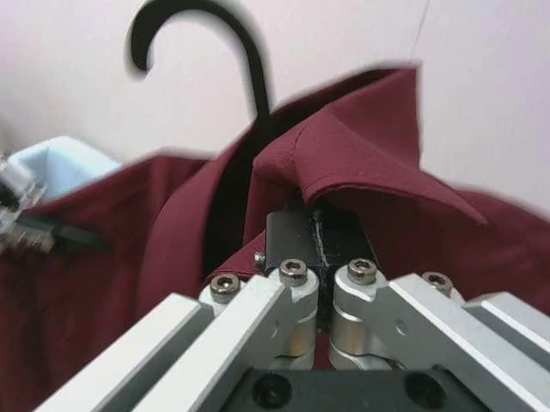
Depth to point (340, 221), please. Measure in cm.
Estimated at 15.3 cm.
